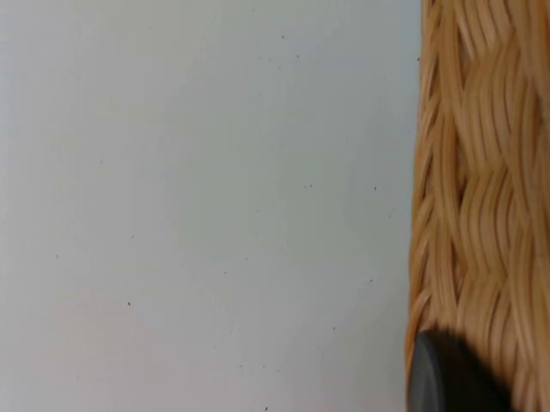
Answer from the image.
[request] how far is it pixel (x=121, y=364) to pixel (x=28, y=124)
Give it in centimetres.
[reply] Approximately 9.3 centimetres.
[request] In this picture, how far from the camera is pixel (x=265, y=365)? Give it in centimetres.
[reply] Approximately 21.8 centimetres.
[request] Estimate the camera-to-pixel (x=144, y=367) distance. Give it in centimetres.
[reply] Approximately 19.9 centimetres.
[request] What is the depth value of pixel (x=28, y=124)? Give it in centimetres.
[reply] Approximately 18.9 centimetres.
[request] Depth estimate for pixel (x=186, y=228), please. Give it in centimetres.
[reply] Approximately 20.9 centimetres.
